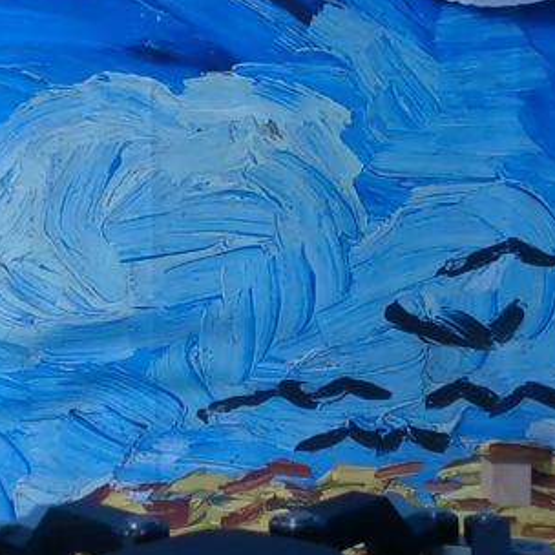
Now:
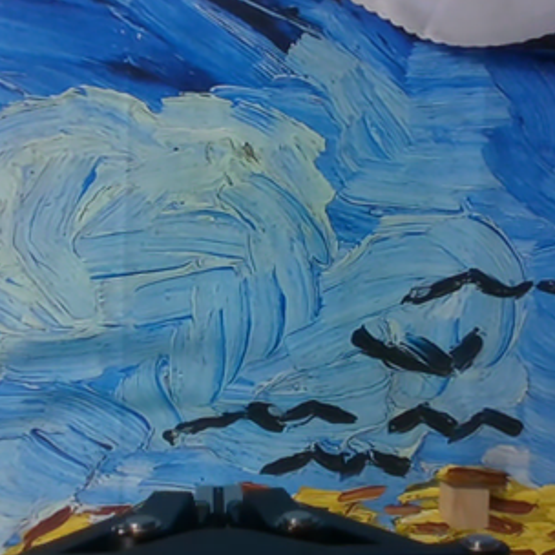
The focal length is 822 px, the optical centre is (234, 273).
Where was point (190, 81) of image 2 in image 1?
[212, 60]
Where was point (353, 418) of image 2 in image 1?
[388, 394]
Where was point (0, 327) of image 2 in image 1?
[36, 312]
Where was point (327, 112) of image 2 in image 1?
[353, 83]
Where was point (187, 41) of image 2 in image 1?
[206, 20]
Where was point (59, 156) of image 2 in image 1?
[85, 143]
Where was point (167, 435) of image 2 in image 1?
[200, 413]
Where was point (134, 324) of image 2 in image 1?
[164, 305]
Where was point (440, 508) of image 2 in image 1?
[482, 484]
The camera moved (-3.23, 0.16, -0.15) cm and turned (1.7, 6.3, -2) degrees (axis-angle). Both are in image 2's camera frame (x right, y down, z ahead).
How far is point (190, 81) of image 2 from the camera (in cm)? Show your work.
In image 1: (212, 60)
Lens distortion: small
Without the rotation = (212, 60) rotated by (-1.7, -6.3, 2) degrees = (128, 82)
Disparity in x = 128 - 190 = -62 px
Pixels from centre = 128 - 234 = -106 px
Depth = (focal length * move right - pixels from centre * move ahead) / disparity = (822 * (-3.23) - (-106) * (-0.15)) / (-62) = (-2655.06 - 15.9) / (-62) = -2670.96 / (-62) = 43.1 cm
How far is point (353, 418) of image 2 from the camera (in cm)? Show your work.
In image 1: (388, 394)
Lens distortion: small
Without the rotation = (388, 394) rotated by (-1.7, -6.3, 2) degrees = (292, 421)
Disparity in x = 292 - 353 = -61 px
Pixels from centre = 292 - 234 = 58 px
Depth = (focal length * move right - pixels from centre * move ahead) / disparity = (822 * (-3.23) - 58 * (-0.15)) / (-61) = (-2655.06 - (-8.7)) / (-61) = -2646.36 / (-61) = 43.4 cm
